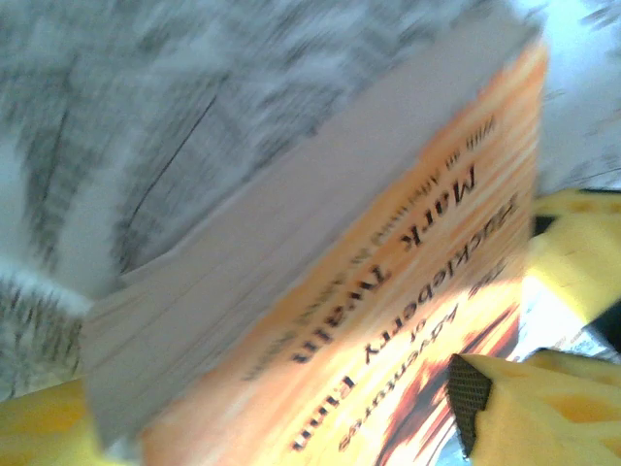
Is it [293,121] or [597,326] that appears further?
[597,326]

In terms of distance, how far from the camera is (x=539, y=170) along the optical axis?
5.61 inches

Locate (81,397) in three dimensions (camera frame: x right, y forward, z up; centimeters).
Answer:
(-4.5, 7.2, -3.2)

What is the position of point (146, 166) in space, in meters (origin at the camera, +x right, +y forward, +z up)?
(-0.030, 0.067, 0.012)

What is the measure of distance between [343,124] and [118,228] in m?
0.050

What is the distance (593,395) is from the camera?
2.76 inches

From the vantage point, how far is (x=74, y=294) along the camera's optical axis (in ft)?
0.239

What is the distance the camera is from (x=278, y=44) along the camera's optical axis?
6.8 cm

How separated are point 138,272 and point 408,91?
6.8 cm

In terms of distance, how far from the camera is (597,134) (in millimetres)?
151

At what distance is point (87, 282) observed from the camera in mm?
73

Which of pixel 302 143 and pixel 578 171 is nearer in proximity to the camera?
pixel 302 143

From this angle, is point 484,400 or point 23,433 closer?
point 23,433

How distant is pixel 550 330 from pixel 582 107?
7.33 inches

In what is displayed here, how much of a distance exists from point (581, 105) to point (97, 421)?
168mm

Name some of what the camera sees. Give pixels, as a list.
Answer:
- book (388, 292)

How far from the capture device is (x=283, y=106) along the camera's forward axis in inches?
2.93

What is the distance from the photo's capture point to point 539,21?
0.324ft
